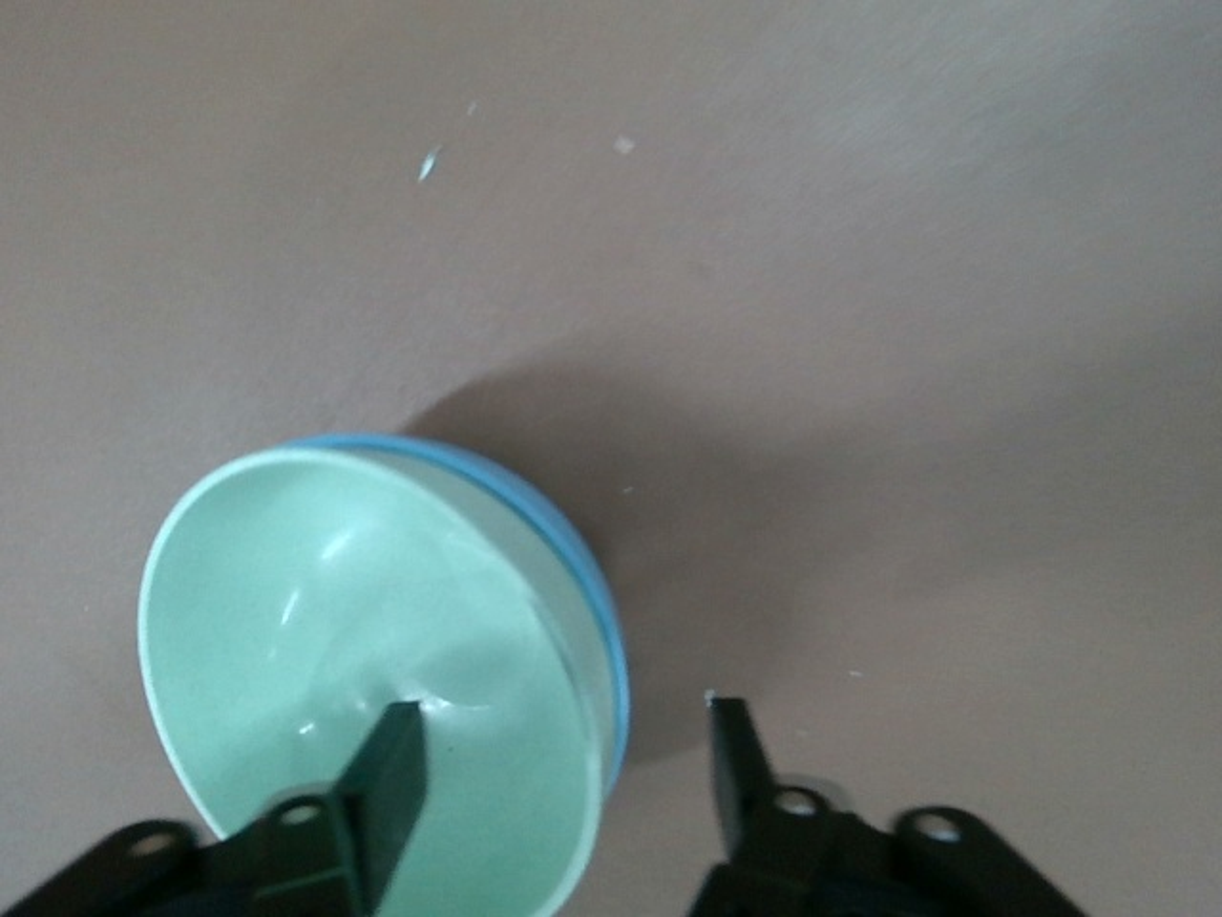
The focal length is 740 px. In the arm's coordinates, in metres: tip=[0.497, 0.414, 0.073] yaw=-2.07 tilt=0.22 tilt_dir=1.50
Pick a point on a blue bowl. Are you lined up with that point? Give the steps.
Blue bowl: pixel (596, 633)
Going straight down, the gripper lands at: (619, 615)
Error right in the picture ≈ 0.003 m
Error up in the picture ≈ 0.014 m (as if seen from straight overhead; perspective puts the point's pixel below the landing spot)
Picture right, in the arm's axes = (cos(yaw), sin(yaw)) = (cos(-2.07), sin(-2.07)) = (-0.479, -0.878)
Picture up, in the arm's axes = (-sin(yaw), cos(yaw)) = (0.878, -0.479)
Move = error right · picture right + error up · picture up = 0.003 · (-0.479, -0.878) + 0.014 · (0.878, -0.479) = (0.011, -0.009) m
Goal = tip + move = (0.497, 0.414) + (0.011, -0.009) = (0.508, 0.405) m
Length of the move = √(0.011² + (-0.009)²) = 0.014 m
Lined up (within 0.02 m)? 0.014 < 0.02, so yes
